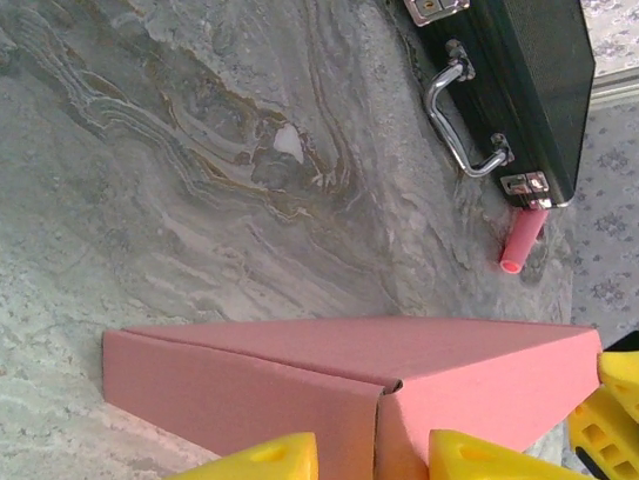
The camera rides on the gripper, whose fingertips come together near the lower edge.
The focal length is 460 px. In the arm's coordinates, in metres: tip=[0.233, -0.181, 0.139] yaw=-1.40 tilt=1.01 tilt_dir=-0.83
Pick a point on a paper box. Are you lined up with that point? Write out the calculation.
Paper box: pixel (369, 377)
Where the gripper would land if lowered straight down: (358, 453)
Error right in the image ≈ 0.006 m
Error up in the image ≈ 0.014 m
Image right, in the arm's axes = (cos(yaw), sin(yaw)) = (cos(-1.40), sin(-1.40)) = (0.170, -0.985)
Image up, in the arm's axes = (-sin(yaw), cos(yaw)) = (0.985, 0.170)
Move = error right × image right + error up × image up = 0.006 × (0.170, -0.985) + 0.014 × (0.985, 0.170) = (0.015, -0.004) m
New position = tip + move = (0.233, -0.181) + (0.015, -0.004) = (0.248, -0.185) m
Distance to move = √(0.015² + (-0.004)²) = 0.016 m
Lined up (within 0.02 m)? 0.016 < 0.02, so yes
